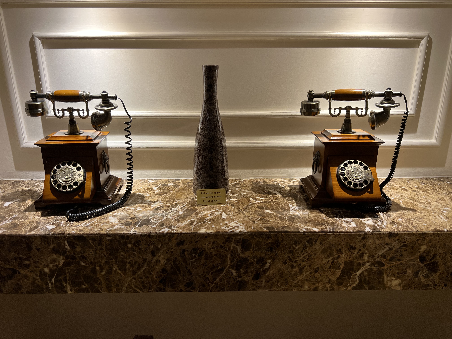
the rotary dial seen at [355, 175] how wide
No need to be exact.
Around 9 cm across.
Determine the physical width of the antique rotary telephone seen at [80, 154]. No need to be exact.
22 cm, roughly.
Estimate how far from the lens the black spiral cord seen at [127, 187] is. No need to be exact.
115 cm.
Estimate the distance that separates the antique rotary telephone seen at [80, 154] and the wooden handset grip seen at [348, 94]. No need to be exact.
roughly 68 cm
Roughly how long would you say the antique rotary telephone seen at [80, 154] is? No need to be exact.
Looks like 32 cm.
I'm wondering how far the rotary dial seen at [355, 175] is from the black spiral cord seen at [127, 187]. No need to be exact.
Close to 59 cm.
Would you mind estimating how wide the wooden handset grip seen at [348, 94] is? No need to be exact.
Just about 3 cm.
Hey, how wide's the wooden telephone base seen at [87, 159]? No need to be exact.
It measures about 22 cm.
